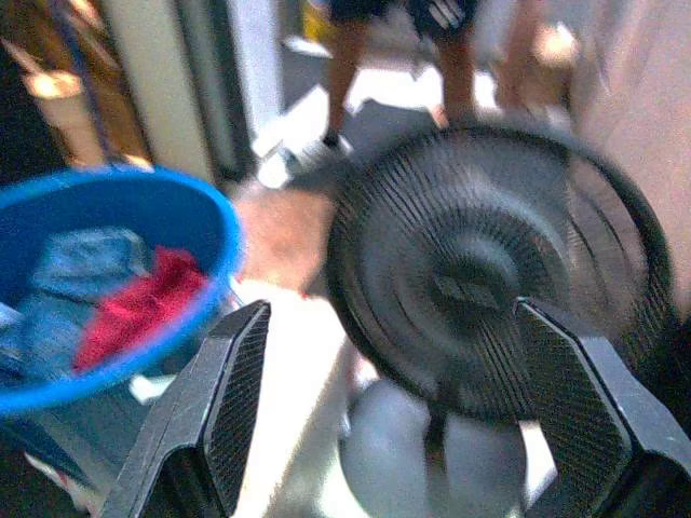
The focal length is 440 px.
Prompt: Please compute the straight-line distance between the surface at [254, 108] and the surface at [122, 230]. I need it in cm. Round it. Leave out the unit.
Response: 88

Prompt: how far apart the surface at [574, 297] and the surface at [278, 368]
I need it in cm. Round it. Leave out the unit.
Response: 43

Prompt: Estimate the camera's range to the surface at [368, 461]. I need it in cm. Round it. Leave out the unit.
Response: 78

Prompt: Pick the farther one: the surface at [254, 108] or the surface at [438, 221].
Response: surface at [254, 108]

